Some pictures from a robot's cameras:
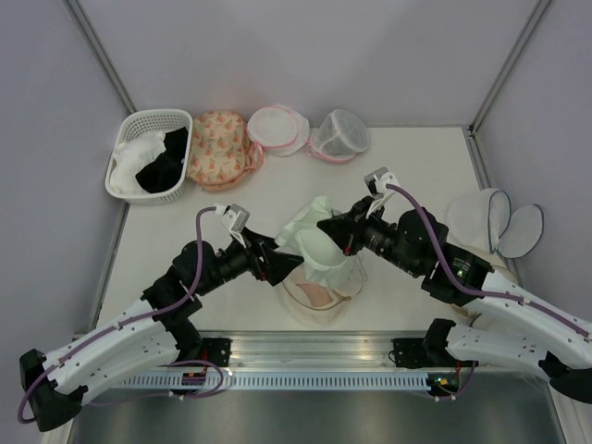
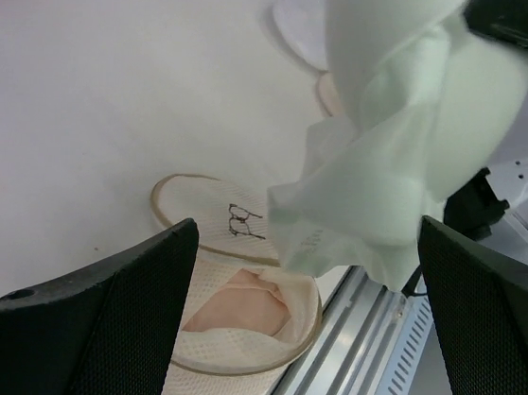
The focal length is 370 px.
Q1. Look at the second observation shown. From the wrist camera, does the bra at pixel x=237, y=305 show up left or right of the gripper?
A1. Left.

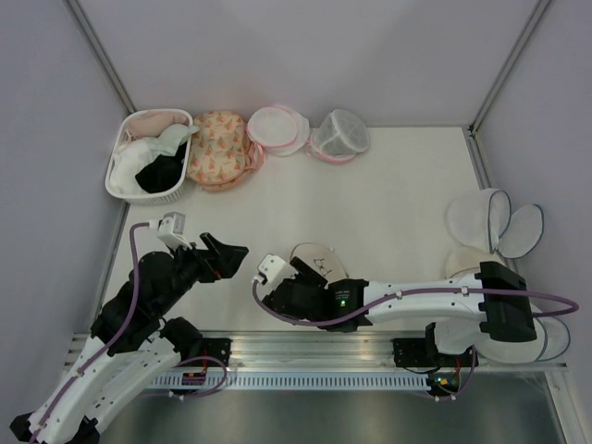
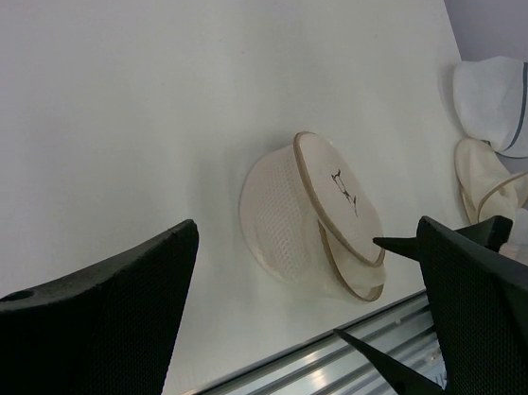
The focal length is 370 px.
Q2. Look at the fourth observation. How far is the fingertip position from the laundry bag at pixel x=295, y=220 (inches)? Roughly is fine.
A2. 8 inches.

